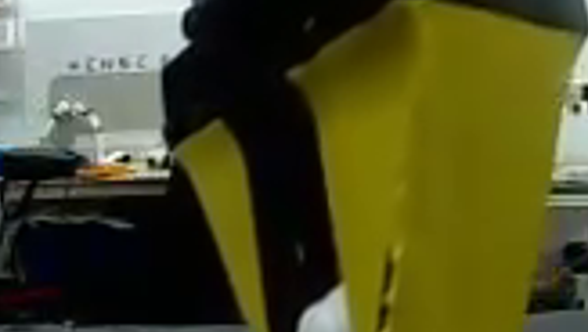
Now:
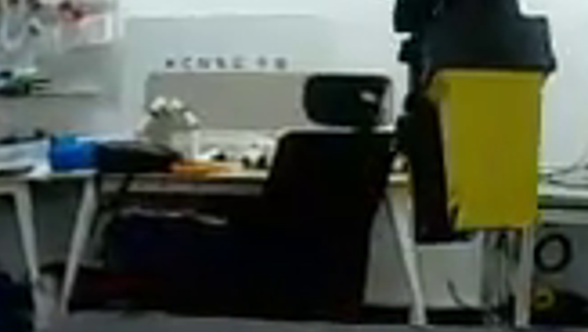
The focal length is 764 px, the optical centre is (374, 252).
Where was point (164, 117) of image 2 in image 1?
[67, 120]
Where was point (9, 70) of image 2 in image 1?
out of view
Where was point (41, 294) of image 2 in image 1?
out of view
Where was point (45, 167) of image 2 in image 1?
out of view
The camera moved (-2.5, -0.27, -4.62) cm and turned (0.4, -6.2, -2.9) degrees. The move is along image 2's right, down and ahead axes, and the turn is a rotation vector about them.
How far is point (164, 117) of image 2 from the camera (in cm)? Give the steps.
Same point in image 1: (67, 120)
Lens distortion: too large to triangulate
Depth ≈ 311.1 cm
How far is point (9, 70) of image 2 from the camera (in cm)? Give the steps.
Same point in image 1: out of view, so can't triangulate
Depth ≈ 319.0 cm
